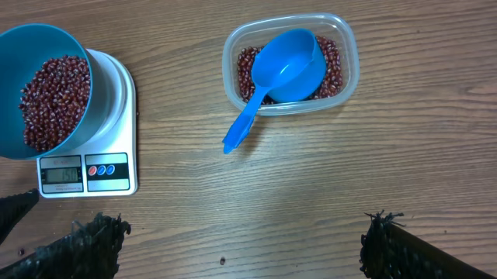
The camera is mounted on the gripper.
Q: wrist cam says up or down from the tool axis for the blue scoop located at (289, 68)?
Options: down | up
A: up
Q: What is the two-direction offset between the gripper axis and the blue bowl located at (33, 43)?
Options: left by 283mm / up by 49mm | right by 283mm / down by 49mm | left by 283mm / down by 49mm | right by 283mm / up by 49mm
A: left by 283mm / up by 49mm
Q: Does the end effector have to travel left to line up with the white scale located at (92, 171)?
Options: Yes | No
A: Yes
Q: So is the blue scoop located at (289, 68) left of the fingers, or right of them?
Options: right | left
A: right
